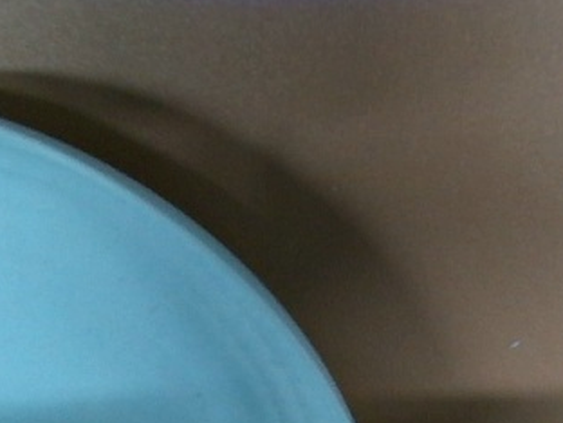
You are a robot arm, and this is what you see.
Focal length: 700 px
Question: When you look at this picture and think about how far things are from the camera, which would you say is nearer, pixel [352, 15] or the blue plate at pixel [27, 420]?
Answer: Pixel [352, 15]

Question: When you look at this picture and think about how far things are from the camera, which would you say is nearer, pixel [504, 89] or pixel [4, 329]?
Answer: Pixel [504, 89]

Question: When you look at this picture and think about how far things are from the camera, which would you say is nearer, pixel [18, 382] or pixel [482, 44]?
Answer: Pixel [482, 44]

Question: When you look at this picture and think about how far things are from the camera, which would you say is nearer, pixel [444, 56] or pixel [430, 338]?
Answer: Pixel [444, 56]

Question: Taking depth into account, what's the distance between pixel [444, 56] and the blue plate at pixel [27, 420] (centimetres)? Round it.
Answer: 14 cm

